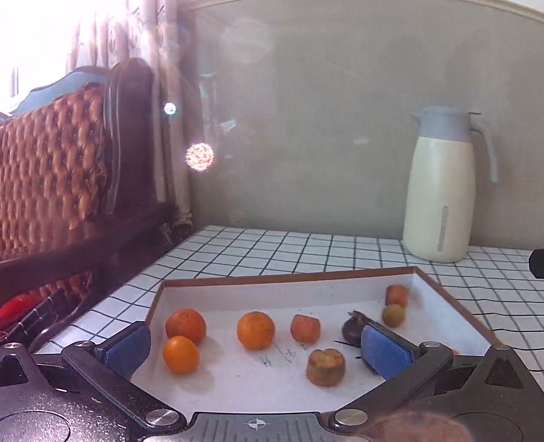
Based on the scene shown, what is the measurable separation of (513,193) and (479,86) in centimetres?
24.2

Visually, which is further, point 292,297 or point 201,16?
point 201,16

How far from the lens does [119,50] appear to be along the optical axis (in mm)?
633

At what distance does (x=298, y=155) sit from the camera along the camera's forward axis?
0.684 meters

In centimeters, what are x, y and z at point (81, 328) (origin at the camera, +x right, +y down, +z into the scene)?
(-23.5, 12.9, 33.1)

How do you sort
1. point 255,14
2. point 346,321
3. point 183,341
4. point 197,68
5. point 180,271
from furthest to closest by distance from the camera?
1. point 197,68
2. point 255,14
3. point 180,271
4. point 346,321
5. point 183,341

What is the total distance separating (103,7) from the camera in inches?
23.78

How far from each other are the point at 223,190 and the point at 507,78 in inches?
28.05

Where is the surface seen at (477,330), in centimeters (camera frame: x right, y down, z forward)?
(21.1, 10.6, 26.6)

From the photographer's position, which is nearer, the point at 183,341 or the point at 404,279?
the point at 183,341

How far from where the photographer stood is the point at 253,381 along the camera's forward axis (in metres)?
0.268

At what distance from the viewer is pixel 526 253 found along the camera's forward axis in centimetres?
54.0

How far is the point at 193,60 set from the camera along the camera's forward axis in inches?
26.88

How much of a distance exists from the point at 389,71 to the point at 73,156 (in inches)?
27.07

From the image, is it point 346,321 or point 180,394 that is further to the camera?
point 346,321

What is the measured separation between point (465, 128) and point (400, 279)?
298 millimetres

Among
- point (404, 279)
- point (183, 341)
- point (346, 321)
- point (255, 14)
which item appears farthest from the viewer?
point (255, 14)

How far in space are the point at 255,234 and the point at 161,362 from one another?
0.415 meters

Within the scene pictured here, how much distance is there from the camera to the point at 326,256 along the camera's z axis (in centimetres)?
55.9

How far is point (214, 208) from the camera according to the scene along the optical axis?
76.6 cm

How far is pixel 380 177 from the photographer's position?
0.649 metres

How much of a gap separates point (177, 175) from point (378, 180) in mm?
446

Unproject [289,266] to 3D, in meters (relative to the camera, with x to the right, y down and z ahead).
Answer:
(0.029, 0.073, 0.522)
